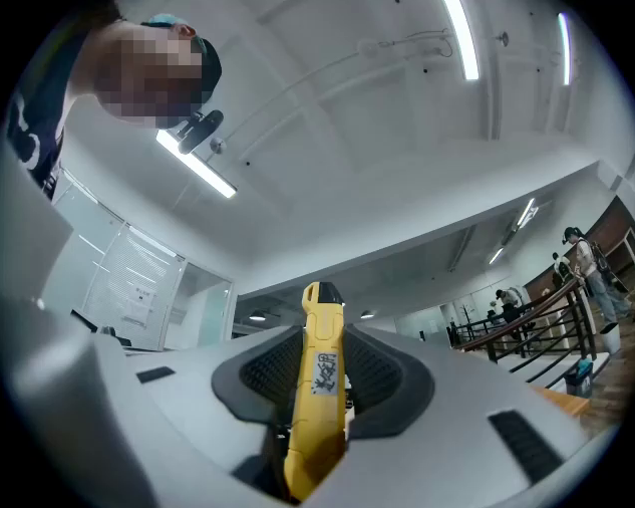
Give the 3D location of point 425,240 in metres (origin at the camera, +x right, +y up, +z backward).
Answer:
(1.231, 0.152, -1.503)

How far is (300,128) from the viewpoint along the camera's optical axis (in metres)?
1.894

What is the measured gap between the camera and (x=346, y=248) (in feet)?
6.221

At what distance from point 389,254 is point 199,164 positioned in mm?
2541

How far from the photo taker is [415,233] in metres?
1.487

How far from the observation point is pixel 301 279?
7.024ft

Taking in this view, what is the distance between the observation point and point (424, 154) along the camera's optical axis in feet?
6.349

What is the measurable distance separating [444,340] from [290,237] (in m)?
7.785

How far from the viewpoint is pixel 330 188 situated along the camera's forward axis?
8.973 ft

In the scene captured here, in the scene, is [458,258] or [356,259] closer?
[356,259]

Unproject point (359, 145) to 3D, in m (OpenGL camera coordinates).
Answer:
(0.683, 1.785, -2.117)

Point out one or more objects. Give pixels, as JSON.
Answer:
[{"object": "knife", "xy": [317, 399]}]

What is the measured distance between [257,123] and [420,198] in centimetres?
255.5

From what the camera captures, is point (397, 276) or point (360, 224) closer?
point (360, 224)

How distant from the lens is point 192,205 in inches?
101.00

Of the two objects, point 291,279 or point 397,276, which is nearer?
point 291,279

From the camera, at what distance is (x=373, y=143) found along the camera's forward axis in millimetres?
2072

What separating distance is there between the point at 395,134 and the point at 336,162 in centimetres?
110.8
